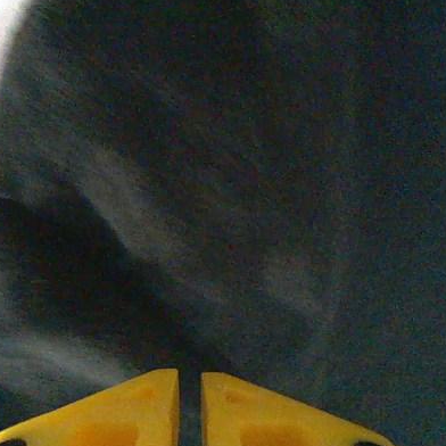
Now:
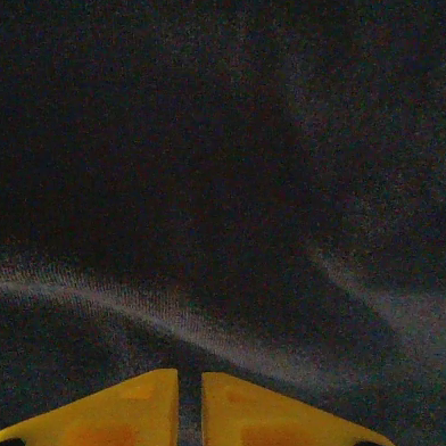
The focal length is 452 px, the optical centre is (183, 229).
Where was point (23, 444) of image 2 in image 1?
on the gripper
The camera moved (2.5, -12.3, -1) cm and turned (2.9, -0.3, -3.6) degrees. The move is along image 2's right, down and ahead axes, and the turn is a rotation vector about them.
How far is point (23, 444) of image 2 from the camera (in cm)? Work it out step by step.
In image 1: it moves with the camera, so can't triangulate
Depth by eye: about 6.3 cm
